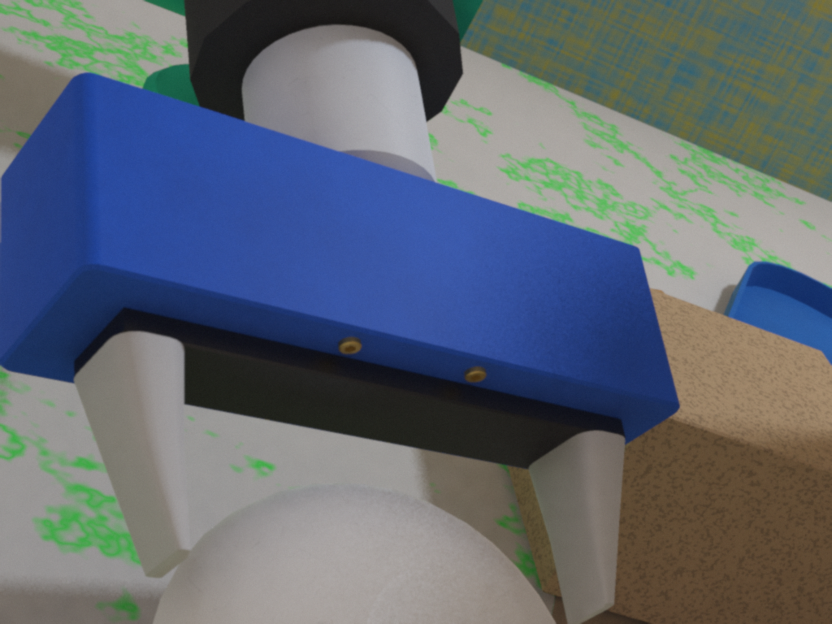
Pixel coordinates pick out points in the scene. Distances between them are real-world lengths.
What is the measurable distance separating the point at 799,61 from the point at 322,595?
0.890 meters

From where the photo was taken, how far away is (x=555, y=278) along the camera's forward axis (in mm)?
353

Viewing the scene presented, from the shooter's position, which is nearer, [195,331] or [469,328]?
[195,331]

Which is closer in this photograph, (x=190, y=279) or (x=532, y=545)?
(x=190, y=279)

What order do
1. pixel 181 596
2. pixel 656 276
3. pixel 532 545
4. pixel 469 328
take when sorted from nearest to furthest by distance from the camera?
1. pixel 181 596
2. pixel 469 328
3. pixel 532 545
4. pixel 656 276

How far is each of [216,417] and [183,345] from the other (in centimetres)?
20.4

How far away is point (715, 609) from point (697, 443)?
6.9cm

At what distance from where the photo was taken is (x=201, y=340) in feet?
0.952

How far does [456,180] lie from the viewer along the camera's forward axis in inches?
31.47

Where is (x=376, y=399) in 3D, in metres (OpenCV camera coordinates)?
(-0.009, 0.019, 0.318)

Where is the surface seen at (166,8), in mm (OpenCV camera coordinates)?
(-70, -86, 410)

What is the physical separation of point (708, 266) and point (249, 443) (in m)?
0.447

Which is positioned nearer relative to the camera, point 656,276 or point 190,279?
point 190,279

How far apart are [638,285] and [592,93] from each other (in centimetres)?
73.0

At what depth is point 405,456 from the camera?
1.703 feet

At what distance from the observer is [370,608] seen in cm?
27.7

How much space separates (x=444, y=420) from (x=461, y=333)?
0.023 meters

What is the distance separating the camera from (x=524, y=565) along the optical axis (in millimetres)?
490

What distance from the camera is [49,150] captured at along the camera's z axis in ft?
0.975

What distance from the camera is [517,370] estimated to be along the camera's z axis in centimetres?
32.9

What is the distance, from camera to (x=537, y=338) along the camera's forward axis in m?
0.337

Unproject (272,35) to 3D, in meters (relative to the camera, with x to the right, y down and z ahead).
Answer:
(-0.035, -0.068, 0.358)

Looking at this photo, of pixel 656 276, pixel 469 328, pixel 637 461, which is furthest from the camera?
pixel 656 276
